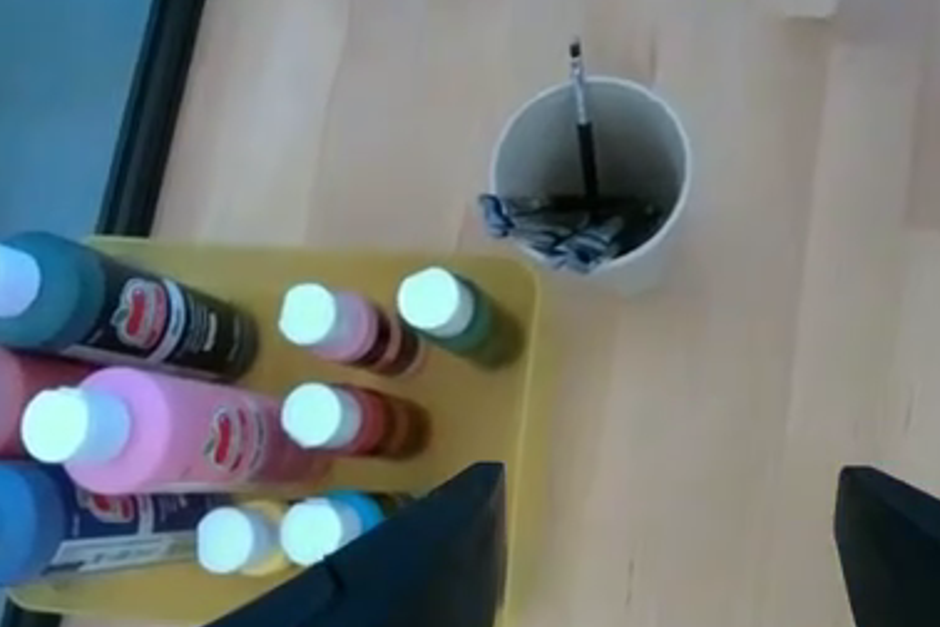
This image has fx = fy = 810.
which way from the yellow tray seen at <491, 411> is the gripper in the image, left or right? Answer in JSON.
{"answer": "right"}
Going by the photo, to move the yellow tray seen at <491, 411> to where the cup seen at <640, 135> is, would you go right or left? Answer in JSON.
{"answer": "right"}
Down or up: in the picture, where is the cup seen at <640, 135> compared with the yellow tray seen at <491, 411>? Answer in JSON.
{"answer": "up"}
